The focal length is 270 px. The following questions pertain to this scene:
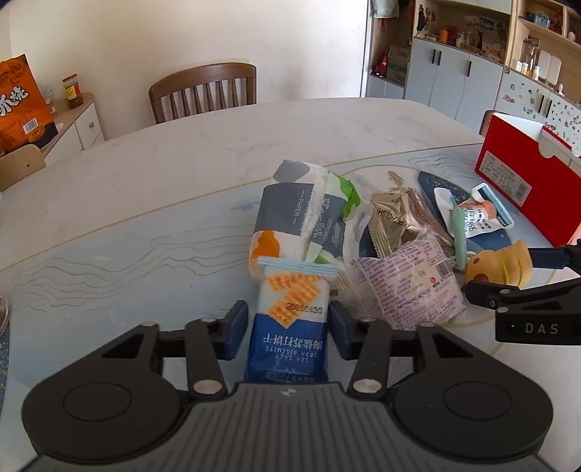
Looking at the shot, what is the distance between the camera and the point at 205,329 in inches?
3.71

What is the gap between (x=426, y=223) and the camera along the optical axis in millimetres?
220

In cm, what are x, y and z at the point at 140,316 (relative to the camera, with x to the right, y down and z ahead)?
(-12.0, 6.0, 19.0)

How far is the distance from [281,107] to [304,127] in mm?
121

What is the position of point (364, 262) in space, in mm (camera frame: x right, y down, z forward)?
(49, 13, 172)

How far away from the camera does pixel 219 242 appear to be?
0.249 m

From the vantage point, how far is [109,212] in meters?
0.282

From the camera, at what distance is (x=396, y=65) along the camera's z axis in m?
2.175

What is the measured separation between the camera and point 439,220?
0.277 metres

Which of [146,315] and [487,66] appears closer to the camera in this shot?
[146,315]

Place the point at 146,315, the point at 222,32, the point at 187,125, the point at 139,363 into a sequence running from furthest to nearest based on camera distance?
the point at 222,32 → the point at 187,125 → the point at 146,315 → the point at 139,363

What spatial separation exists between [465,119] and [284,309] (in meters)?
2.403

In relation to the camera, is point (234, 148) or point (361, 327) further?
point (234, 148)

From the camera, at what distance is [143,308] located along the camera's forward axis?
0.644 feet

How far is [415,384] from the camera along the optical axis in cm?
5.7

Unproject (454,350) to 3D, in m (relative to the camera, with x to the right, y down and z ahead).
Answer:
(0.055, 0.036, 0.073)

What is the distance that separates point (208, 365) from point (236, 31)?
119.7cm

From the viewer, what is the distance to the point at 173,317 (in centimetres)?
19.3

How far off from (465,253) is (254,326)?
201 mm

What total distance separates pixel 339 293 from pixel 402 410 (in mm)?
135

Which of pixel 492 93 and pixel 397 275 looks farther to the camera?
pixel 492 93

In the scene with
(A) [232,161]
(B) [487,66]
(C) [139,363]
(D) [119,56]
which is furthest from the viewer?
(B) [487,66]

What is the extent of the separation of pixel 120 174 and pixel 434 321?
0.425 m
